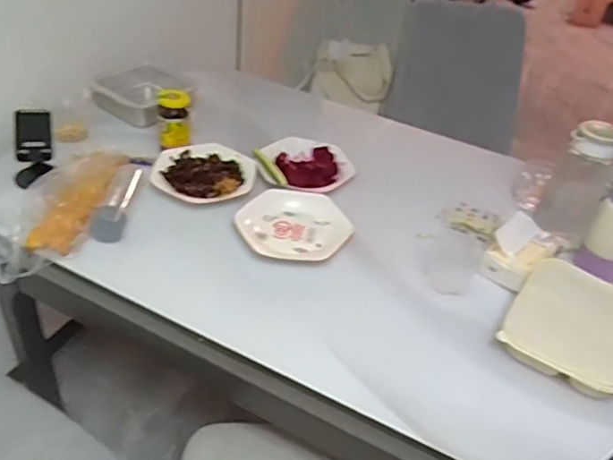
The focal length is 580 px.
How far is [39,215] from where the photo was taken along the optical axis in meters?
0.936

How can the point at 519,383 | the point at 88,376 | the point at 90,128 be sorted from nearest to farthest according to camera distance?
the point at 519,383
the point at 90,128
the point at 88,376

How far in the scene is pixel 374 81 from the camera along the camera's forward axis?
1.792m

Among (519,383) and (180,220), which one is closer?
(519,383)

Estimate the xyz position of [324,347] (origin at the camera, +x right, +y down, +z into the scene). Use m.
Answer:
(0.027, 0.175, 0.869)

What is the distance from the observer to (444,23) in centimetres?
165.7

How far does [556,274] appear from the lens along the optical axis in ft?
3.155

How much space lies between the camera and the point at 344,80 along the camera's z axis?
1.813m

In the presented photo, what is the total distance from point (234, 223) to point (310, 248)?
0.140 metres

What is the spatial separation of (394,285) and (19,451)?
2.343 feet

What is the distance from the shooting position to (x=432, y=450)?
0.753 m

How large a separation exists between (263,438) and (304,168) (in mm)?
512

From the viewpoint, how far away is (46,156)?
105.2cm

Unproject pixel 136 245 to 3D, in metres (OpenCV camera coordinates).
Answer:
(-0.288, 0.027, 0.987)

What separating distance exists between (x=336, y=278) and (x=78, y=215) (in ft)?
1.483

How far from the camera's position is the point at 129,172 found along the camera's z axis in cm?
109.3

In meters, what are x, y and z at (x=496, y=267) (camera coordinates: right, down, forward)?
(0.320, 0.063, 0.985)

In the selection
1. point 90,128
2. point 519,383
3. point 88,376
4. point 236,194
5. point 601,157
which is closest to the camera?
point 519,383

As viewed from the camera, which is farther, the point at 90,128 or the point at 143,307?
the point at 90,128

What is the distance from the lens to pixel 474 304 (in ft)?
3.153

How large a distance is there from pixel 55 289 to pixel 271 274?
1.317ft

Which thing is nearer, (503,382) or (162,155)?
(503,382)

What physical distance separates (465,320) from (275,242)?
0.347 metres
